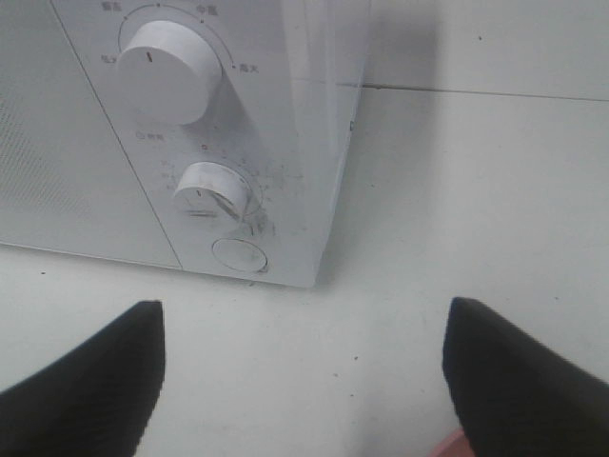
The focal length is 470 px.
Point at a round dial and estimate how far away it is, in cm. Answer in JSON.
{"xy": [167, 67], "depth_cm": 17.5}
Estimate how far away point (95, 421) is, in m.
0.083
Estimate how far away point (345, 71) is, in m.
0.334
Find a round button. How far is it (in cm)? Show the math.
Position in the image: (238, 254)
Edges: (213, 246), (267, 264)
Span in pixels = sqrt((267 - 213)^2 + (264 - 246)^2) = 57 px
Actual span ≈ 3.5 cm
Distance = focal length * actual span / span in pixels = 470 * 3.5 / 57 = 28.9 cm
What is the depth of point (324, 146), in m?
0.281
